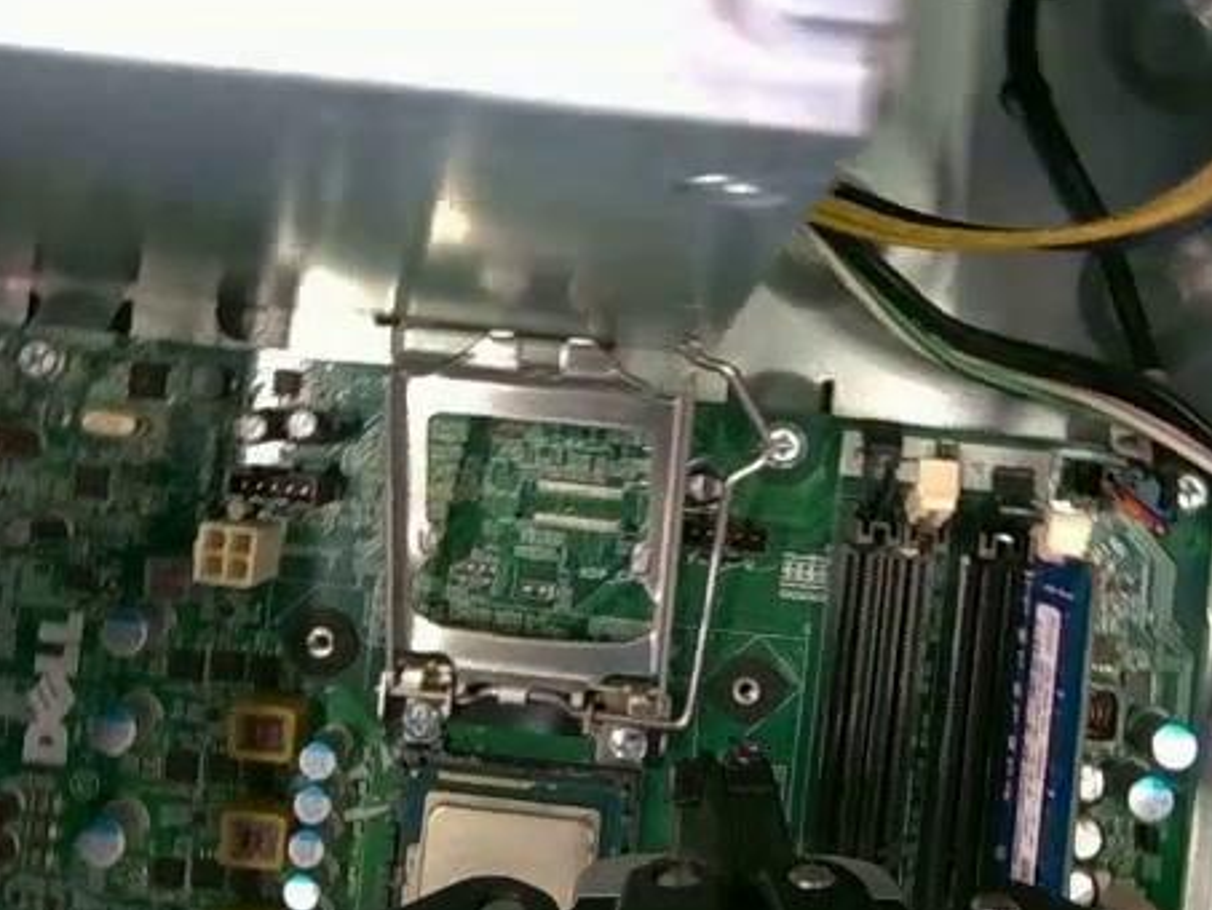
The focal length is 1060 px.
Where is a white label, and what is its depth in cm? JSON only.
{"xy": [60, 638], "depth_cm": 18.7}
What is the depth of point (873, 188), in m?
0.201
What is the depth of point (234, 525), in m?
0.176
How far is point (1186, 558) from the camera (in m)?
0.189
